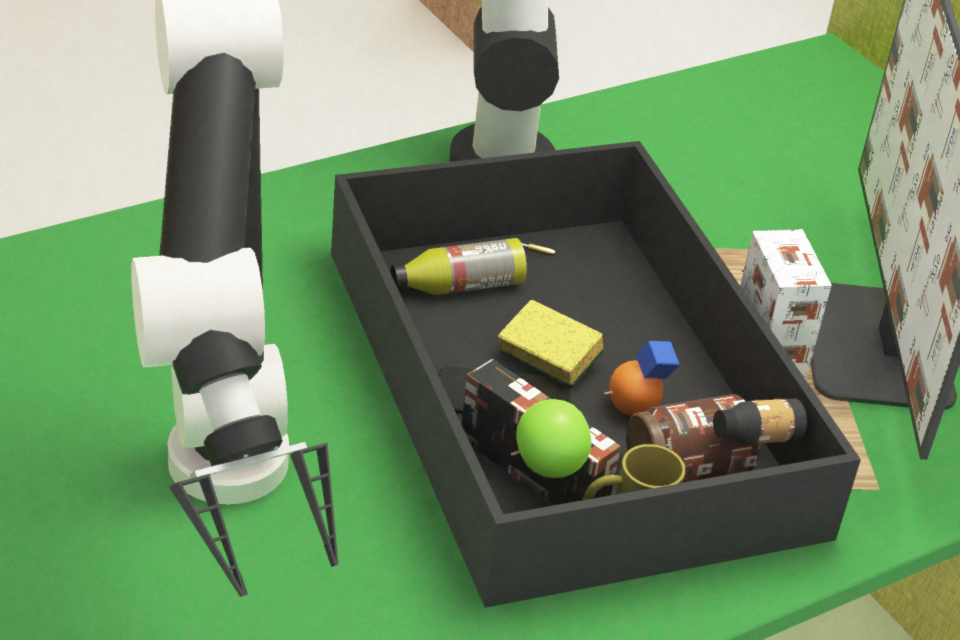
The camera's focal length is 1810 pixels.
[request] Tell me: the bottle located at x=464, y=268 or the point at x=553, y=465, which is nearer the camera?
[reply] The point at x=553, y=465.
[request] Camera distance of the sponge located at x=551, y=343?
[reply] 2.08 m.
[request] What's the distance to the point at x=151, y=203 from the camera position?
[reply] 2.30 m.
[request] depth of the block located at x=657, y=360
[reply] 2.00 m.
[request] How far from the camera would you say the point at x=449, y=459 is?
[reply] 1.87 m.
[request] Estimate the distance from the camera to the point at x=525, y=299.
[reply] 2.21 m.
